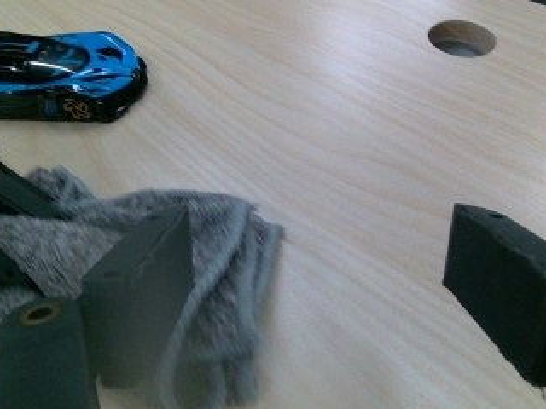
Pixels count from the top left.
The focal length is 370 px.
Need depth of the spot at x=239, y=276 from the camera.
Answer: 15.3 cm
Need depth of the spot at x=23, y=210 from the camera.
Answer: 15.5 cm
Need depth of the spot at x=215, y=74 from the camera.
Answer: 26.9 cm
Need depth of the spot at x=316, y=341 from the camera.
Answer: 15.9 cm
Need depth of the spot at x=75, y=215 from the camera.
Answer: 16.6 cm
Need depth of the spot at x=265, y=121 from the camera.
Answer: 23.8 cm
